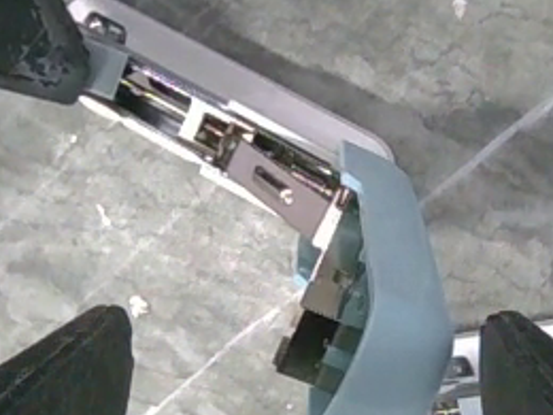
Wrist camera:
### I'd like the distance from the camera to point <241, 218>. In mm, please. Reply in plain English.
Its depth is about 270mm.

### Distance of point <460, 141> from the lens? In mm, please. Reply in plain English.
Its depth is about 244mm.

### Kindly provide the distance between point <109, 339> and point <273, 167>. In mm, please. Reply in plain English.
It's about 95mm.

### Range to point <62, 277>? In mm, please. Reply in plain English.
Looks like 295mm.

